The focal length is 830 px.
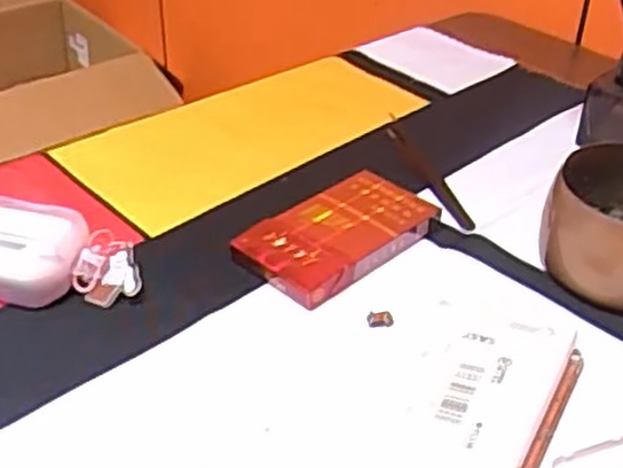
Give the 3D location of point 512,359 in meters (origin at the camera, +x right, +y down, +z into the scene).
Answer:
(0.084, 0.053, 0.346)

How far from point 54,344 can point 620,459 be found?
9.58 inches

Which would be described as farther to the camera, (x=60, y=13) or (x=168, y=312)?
(x=60, y=13)

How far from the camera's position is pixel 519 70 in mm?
631

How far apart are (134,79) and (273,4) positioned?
0.498 metres

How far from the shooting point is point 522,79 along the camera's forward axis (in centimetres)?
62.4

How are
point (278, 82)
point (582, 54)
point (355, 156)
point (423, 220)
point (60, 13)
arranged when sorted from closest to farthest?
point (423, 220), point (355, 156), point (278, 82), point (582, 54), point (60, 13)

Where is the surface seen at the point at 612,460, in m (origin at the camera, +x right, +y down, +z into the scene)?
(0.116, 0.087, 0.317)

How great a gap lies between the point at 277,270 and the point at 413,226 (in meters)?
0.081

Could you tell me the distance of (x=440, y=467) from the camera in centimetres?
30.0

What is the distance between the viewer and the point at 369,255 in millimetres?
411

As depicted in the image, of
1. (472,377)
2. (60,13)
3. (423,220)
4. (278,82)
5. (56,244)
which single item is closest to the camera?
(472,377)

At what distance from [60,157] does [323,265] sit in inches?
7.91

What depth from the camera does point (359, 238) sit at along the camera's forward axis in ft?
1.363

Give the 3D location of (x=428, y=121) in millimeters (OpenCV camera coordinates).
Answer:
(80, -77, 563)

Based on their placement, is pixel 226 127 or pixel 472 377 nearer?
pixel 472 377

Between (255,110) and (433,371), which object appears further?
(255,110)

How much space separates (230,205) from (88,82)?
2.036ft

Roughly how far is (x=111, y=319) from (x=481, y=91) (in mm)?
339

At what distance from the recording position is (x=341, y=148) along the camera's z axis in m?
0.523

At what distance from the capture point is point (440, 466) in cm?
30.0

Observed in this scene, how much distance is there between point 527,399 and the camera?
1.078 ft

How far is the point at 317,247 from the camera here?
409mm
